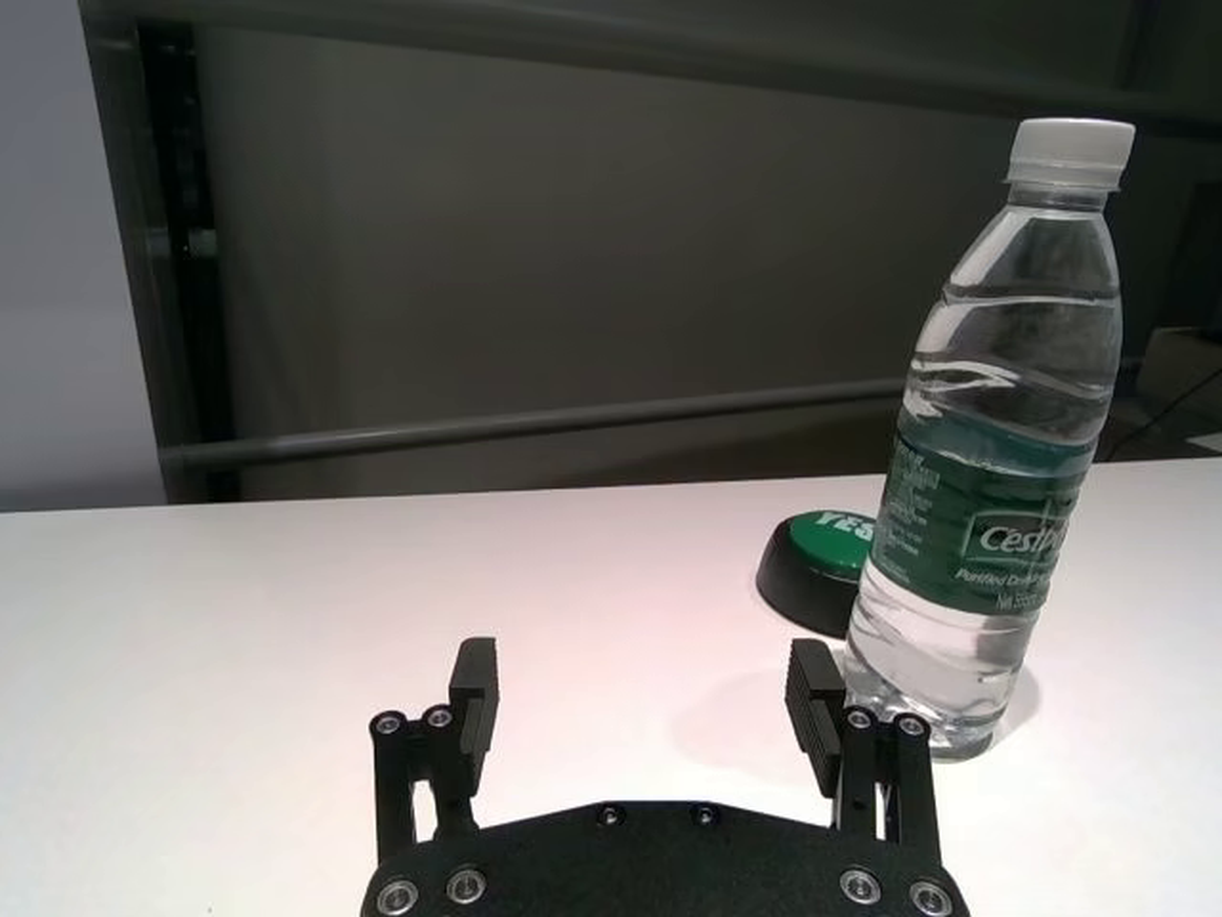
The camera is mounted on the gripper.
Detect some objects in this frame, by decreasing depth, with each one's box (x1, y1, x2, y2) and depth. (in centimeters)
green button: [789, 510, 874, 583]; 37.5 cm
clear plastic water bottle: [846, 118, 1134, 757]; 23.7 cm

